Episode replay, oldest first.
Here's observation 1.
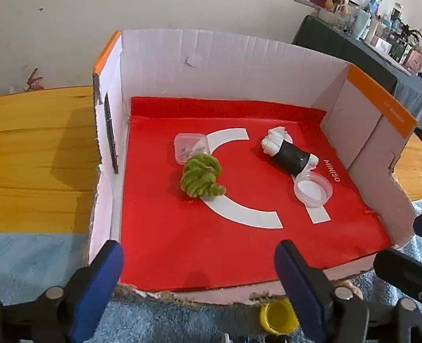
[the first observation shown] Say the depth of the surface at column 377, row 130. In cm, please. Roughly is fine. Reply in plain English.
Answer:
The depth is 23cm.
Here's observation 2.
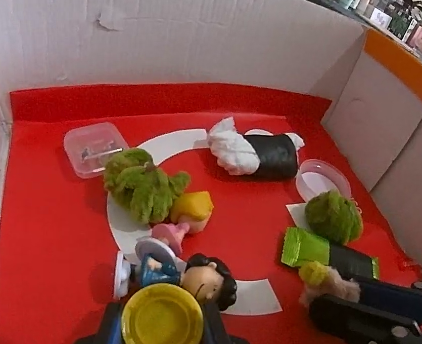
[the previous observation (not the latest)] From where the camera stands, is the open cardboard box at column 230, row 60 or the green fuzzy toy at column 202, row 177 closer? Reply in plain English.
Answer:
The nearer one is the green fuzzy toy.
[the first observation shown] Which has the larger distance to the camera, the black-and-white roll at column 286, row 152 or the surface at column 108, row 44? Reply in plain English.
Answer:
The black-and-white roll at column 286, row 152 is further away.
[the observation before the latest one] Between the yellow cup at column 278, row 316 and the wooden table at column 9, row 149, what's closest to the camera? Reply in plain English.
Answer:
Should be the yellow cup.
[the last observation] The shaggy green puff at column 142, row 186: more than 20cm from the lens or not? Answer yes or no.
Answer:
No
